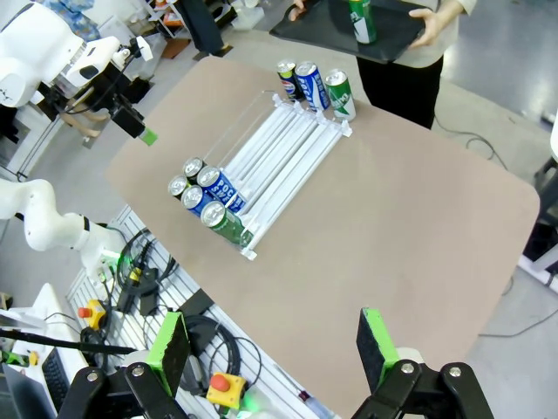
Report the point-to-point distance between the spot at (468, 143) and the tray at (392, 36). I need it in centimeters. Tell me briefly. ~120.8 centimeters
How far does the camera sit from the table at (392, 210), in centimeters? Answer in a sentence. The table at (392, 210) sits about 61.6 centimeters away.
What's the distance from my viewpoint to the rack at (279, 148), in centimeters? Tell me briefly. Looks like 77.0 centimeters.
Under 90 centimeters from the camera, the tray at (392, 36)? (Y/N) Y
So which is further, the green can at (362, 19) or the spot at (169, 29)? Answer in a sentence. The spot at (169, 29) is further away.
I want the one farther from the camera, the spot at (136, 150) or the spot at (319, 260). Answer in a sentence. The spot at (136, 150) is deeper.
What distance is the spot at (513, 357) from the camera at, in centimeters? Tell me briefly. Depth: 106.7 centimeters.
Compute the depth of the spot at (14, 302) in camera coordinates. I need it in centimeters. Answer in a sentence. I'd estimate 254.0 centimeters.
